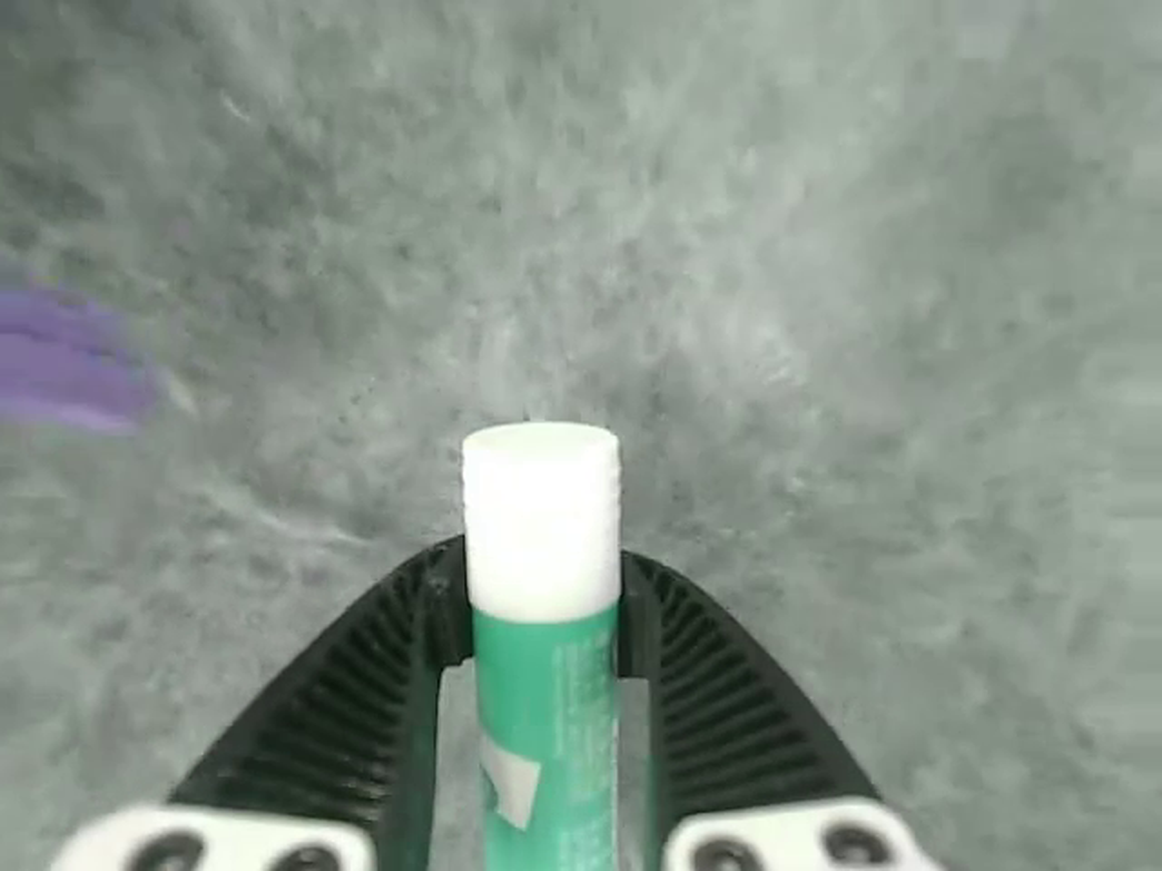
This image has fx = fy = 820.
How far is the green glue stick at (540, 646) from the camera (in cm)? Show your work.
Physical span ≈ 2.0 cm
Endpoints: (476, 646), (614, 646)
Span in pixels = 614 - 476 = 138 px
Distance from the camera = focal length * physical span / span in pixels = 820 * 2.0 / 138 = 11.9 cm
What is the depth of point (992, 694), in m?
0.166
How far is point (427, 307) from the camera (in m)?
0.147
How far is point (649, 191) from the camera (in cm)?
15.0
